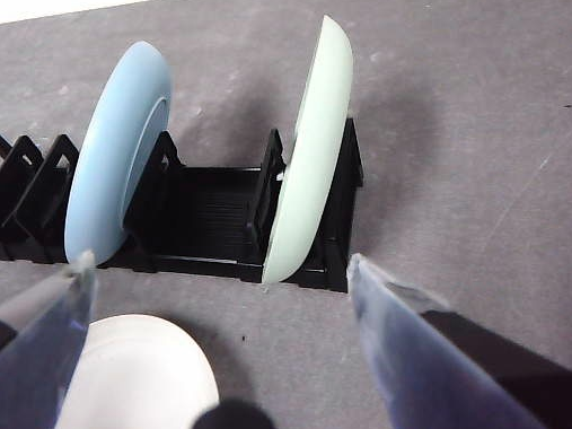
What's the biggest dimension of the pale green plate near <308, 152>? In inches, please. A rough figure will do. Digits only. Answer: 7
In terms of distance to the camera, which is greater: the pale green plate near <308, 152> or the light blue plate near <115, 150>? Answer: light blue plate
